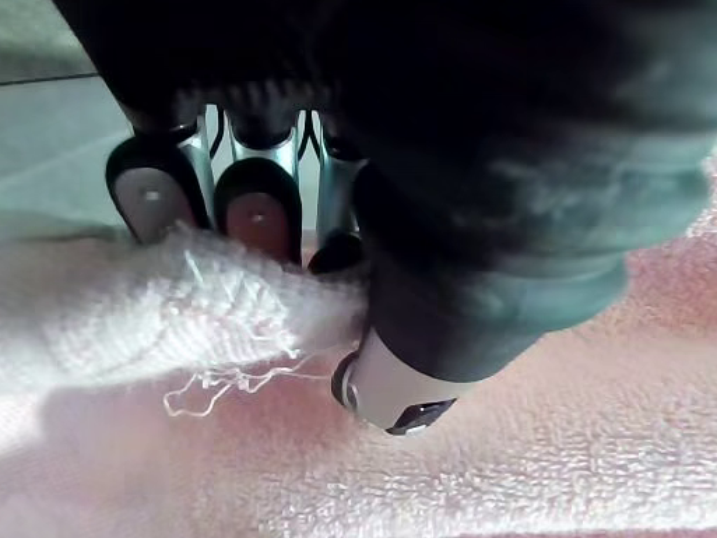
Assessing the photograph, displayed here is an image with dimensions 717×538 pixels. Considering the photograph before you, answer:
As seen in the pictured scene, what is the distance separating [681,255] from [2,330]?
162 millimetres

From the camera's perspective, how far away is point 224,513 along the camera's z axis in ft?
0.350

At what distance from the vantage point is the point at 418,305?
7.3 centimetres

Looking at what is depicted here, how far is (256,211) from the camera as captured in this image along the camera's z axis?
0.099 m

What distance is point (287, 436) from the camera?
0.356ft

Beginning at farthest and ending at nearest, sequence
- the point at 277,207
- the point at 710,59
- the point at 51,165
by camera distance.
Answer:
the point at 51,165 → the point at 277,207 → the point at 710,59

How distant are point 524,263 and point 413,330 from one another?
0.023 metres

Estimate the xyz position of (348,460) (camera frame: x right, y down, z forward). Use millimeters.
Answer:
(-2, 48, 101)

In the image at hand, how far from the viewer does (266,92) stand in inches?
3.08

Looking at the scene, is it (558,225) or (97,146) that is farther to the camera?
(97,146)

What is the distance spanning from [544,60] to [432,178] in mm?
18

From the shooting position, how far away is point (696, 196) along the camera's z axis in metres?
0.061

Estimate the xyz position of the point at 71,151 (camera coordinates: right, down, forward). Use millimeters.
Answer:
(-105, -43, 159)

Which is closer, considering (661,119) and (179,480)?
(661,119)

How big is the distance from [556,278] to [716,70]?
3.1 centimetres

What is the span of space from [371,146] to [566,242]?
3.1 centimetres

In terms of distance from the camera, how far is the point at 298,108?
84 mm

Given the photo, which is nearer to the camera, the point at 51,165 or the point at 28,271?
the point at 28,271

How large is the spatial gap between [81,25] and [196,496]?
110mm

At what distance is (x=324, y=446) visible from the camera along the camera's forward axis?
0.342 feet

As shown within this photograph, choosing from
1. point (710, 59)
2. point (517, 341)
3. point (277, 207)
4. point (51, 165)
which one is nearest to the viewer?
point (710, 59)

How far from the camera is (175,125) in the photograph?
0.284 ft

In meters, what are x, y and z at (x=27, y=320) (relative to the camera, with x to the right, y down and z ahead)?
(-0.068, 0.011, 0.086)
